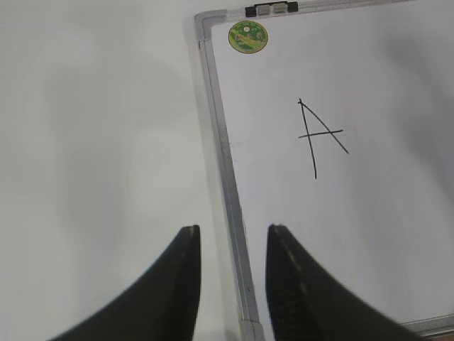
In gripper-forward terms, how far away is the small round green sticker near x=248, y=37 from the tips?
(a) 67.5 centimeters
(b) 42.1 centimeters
(b) 42.1 centimeters

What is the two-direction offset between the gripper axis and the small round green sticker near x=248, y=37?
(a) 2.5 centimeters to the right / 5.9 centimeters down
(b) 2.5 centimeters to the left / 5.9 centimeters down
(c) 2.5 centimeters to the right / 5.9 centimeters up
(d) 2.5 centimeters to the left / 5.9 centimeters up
(c) 2.5 centimeters to the right / 5.9 centimeters up

